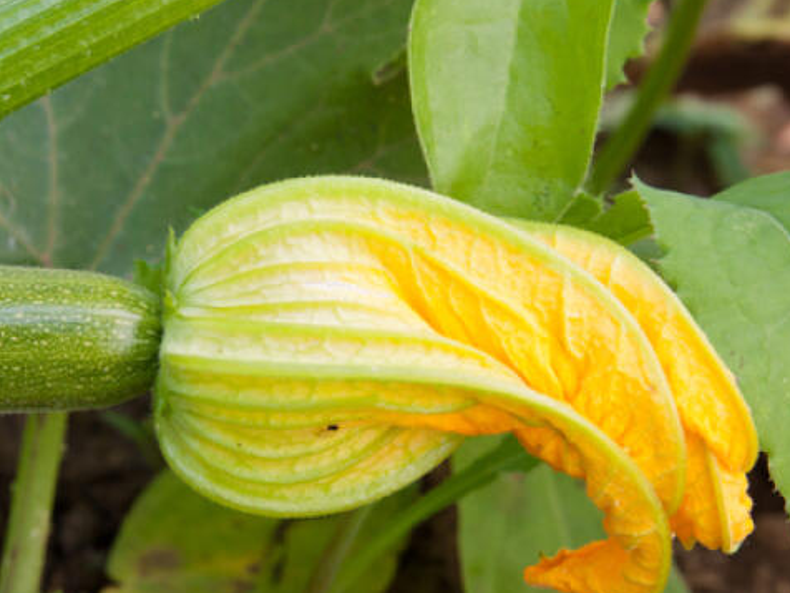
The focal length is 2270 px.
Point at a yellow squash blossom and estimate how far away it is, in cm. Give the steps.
Location: (443, 362)
Endpoints: (165, 298), (752, 447)
Size in pixels = sqrt((752 - 165)^2 + (447 - 298)^2) = 606 px
True size ≈ 9.9 cm
Depth = focal length * true size / size in pixels = 2270 * 9.9 / 606 = 37.1 cm
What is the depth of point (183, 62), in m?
0.484
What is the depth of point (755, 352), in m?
0.366
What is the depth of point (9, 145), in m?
0.488
